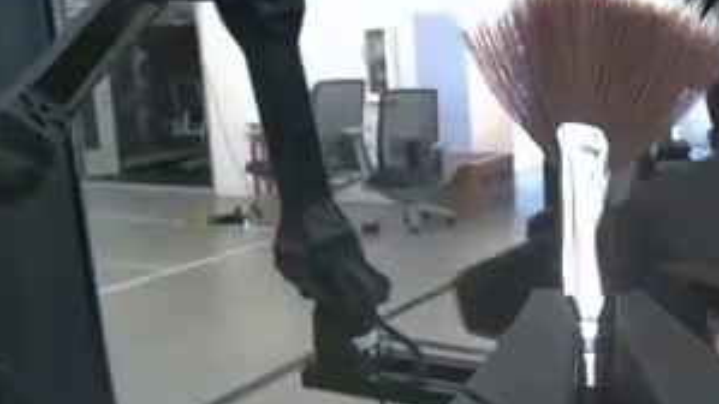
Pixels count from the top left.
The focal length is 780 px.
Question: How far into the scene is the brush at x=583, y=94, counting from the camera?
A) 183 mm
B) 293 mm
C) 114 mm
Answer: C

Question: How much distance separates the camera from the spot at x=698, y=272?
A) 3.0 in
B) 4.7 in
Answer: B

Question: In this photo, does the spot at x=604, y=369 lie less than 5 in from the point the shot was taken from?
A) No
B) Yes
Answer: B

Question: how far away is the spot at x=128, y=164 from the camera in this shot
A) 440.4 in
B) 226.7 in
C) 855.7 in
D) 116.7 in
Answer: B

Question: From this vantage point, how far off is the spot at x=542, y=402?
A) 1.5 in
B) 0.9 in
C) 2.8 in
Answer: C

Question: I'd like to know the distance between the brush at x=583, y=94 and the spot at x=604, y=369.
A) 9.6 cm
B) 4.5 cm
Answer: B

